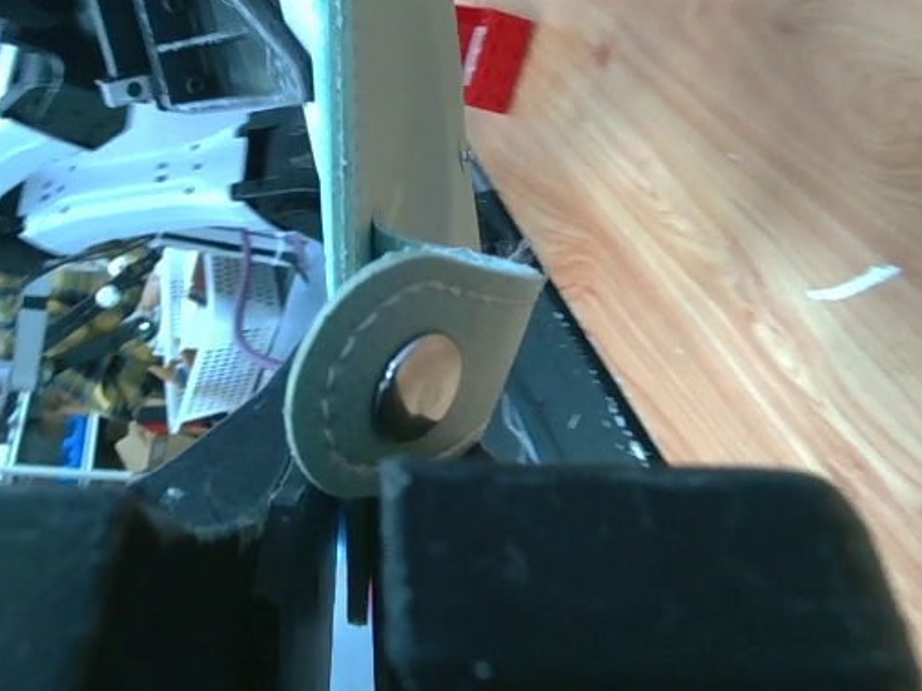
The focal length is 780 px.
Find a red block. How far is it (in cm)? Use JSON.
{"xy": [492, 30], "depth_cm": 50.8}
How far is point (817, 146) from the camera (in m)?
0.290
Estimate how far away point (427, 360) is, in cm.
8.5
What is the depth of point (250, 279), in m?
0.978
